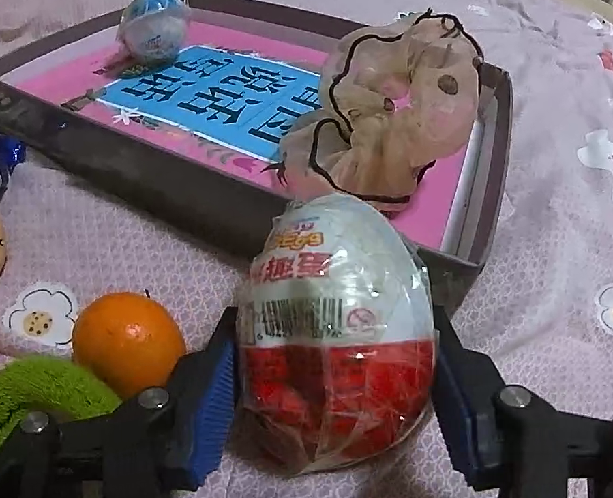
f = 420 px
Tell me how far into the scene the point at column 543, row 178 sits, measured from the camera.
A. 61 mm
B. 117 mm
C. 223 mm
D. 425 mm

C

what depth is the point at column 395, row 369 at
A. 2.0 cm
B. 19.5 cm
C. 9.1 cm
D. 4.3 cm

C

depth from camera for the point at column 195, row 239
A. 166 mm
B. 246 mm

A

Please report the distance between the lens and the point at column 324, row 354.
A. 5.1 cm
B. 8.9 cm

B

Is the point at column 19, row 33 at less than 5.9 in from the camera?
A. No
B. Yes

A

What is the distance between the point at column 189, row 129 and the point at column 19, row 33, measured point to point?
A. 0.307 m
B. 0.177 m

A

